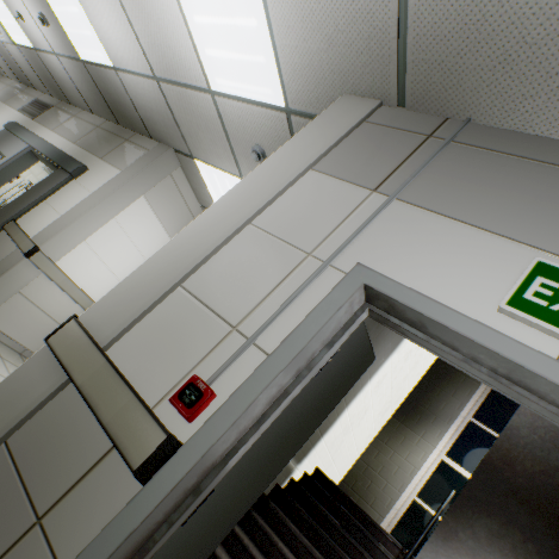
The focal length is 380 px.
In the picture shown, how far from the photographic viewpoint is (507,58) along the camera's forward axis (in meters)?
1.83

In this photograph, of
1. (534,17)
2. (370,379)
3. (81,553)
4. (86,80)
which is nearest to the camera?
(81,553)

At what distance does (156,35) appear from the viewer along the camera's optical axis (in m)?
3.63

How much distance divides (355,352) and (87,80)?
6028 mm

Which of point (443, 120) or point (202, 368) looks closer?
point (202, 368)

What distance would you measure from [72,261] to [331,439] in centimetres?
423

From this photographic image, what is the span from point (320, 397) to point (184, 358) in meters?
0.67

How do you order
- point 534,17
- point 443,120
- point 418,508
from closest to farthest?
1. point 534,17
2. point 443,120
3. point 418,508

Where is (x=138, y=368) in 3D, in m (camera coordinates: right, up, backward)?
(-0.62, -0.39, -1.62)

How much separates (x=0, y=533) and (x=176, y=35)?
3.73m

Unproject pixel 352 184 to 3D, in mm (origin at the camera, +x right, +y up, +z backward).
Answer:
(375, 496, -2057)

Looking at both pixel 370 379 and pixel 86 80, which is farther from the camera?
pixel 86 80

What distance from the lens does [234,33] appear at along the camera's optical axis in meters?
2.92

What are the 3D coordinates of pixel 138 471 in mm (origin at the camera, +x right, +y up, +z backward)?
(-496, -675, -1284)

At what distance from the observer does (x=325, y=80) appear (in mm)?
2622

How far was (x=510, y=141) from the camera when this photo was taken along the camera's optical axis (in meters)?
1.98

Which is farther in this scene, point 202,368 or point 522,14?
point 522,14

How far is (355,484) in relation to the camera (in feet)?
21.8

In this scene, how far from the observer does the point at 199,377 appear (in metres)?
1.49

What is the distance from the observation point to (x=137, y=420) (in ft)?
4.62

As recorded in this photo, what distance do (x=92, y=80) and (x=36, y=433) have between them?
565 cm

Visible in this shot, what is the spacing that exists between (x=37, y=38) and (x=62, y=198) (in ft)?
9.66

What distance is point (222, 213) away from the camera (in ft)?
6.92
